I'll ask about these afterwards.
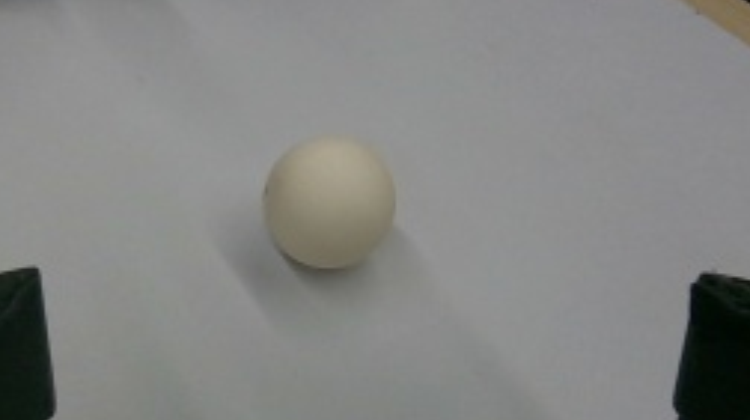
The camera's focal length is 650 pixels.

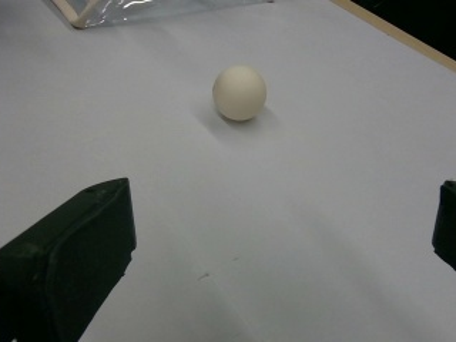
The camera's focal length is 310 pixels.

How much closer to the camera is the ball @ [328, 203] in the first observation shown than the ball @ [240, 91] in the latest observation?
3.4 centimetres
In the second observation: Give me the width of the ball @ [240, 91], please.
3.8 centimetres
